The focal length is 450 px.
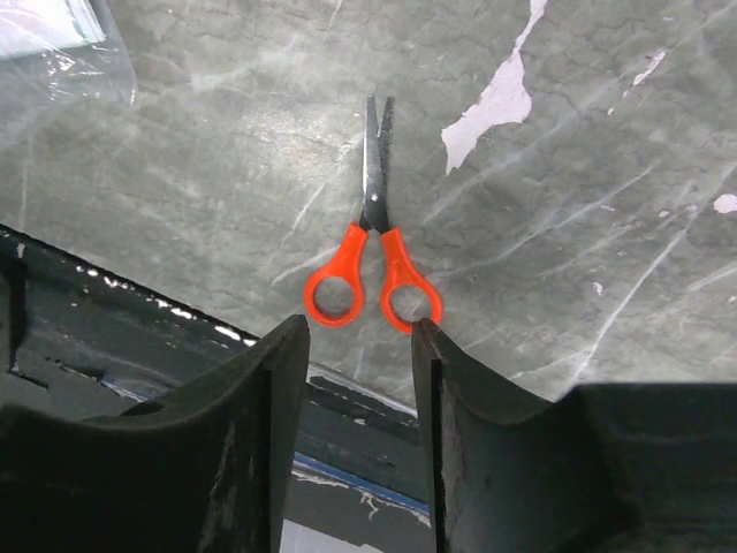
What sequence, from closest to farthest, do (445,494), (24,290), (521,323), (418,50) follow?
1. (445,494)
2. (418,50)
3. (521,323)
4. (24,290)

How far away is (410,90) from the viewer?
13.9cm

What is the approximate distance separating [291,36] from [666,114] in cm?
11.4

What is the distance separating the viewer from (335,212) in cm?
16.3

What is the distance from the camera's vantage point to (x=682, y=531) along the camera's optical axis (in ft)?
0.10

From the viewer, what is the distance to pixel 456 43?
13.1 cm

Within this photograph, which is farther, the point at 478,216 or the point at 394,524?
the point at 394,524

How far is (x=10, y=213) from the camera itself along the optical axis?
0.18 meters

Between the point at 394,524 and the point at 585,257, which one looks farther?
the point at 394,524

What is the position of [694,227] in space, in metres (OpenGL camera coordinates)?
(0.105, 0.015, -0.148)

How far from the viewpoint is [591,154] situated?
0.463ft

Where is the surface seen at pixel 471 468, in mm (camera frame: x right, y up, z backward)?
(14, -28, -65)

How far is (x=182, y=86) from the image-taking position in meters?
0.15

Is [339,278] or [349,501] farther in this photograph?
[349,501]

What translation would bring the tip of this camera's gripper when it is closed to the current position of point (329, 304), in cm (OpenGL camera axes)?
(-1.6, 0.4, -3.5)

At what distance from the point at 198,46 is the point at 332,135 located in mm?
49

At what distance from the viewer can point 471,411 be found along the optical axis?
71mm

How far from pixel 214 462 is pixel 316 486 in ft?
0.67

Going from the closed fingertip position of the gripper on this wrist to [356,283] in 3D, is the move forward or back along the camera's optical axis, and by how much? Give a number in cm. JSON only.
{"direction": "forward", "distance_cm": 2.7}

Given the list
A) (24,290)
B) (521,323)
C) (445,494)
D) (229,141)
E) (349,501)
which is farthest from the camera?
(349,501)

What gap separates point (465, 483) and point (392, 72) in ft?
0.38

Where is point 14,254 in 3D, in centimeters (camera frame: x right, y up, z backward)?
(-15.5, 0.8, -19.1)

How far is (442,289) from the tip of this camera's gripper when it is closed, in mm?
39

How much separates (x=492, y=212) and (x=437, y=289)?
0.04 meters

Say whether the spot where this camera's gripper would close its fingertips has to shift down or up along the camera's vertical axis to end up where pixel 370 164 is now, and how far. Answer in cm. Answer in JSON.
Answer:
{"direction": "up", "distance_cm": 5.4}

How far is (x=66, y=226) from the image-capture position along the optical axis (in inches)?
7.20
